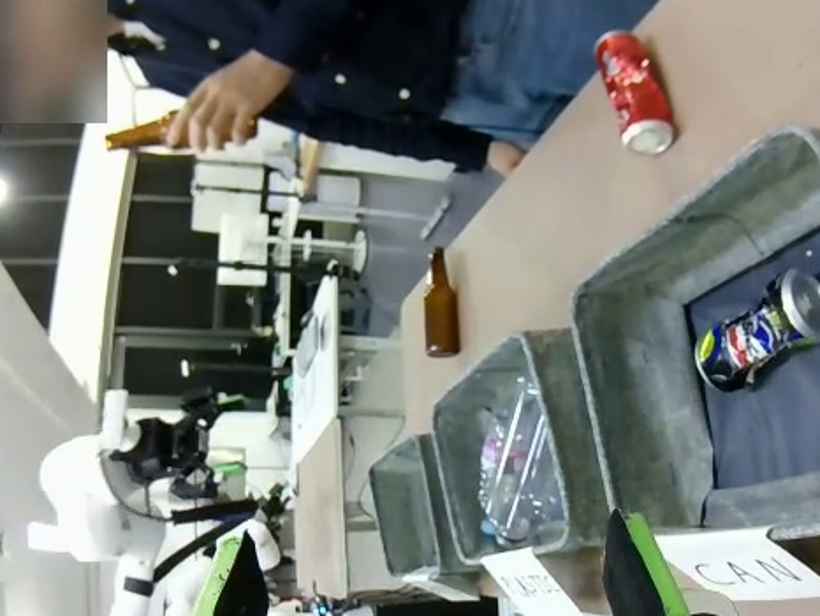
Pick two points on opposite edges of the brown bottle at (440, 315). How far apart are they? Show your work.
Physical size ≈ 19.1 cm
Edges: (436, 248), (443, 356)
Size in pixels = sqrt((443 - 436)^2 + (356 - 248)^2) = 108 px
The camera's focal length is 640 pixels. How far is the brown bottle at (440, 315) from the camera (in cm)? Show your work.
Depth = focal length * physical size / size in pixels = 640 * 19.1 / 108 = 113.2 cm
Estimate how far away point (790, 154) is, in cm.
31.1
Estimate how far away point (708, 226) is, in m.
0.413
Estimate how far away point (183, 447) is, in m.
0.805
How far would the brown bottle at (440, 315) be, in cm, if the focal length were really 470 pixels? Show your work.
Depth = focal length * physical size / size in pixels = 470 * 19.1 / 108 = 83.1 cm
